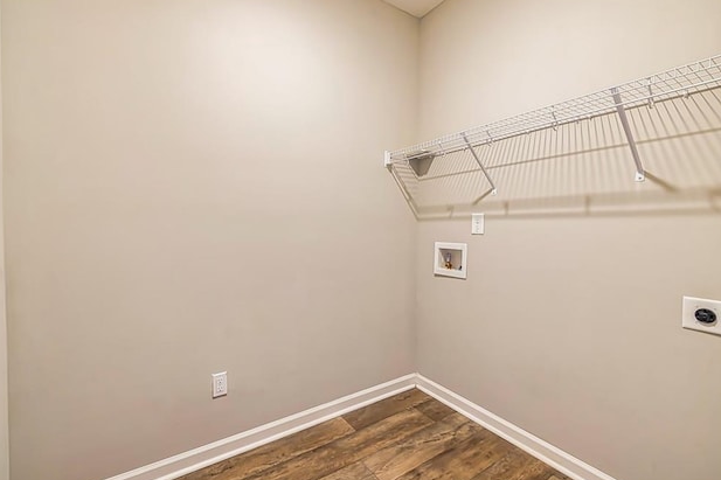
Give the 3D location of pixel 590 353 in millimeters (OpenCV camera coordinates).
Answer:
(1044, 515, 1442)

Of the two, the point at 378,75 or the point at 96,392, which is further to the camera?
the point at 378,75

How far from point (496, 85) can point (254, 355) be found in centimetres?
200

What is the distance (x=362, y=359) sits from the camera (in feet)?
6.84

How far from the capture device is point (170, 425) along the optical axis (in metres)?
1.47

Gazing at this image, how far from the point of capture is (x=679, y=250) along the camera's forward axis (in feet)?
3.91

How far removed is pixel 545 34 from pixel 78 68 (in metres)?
2.09

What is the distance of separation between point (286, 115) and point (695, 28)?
5.62 feet

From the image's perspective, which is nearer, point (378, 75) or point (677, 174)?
point (677, 174)

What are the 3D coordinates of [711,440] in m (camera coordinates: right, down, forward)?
(1.26, 0.73, 1.15)

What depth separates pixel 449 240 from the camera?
206cm

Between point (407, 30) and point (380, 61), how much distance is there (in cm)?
37

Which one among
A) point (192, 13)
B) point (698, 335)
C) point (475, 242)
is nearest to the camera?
point (698, 335)

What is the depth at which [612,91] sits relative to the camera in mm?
1107

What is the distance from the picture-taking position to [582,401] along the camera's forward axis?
148 centimetres

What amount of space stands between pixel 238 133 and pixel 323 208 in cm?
60

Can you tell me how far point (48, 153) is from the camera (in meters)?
1.21

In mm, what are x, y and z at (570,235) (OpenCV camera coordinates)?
(989, -22, 1494)

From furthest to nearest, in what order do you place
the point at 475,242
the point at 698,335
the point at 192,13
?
the point at 475,242 → the point at 192,13 → the point at 698,335

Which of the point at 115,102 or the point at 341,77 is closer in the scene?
the point at 115,102

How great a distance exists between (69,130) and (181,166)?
1.31 feet

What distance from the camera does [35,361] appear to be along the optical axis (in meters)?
1.21

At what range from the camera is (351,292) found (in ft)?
6.60
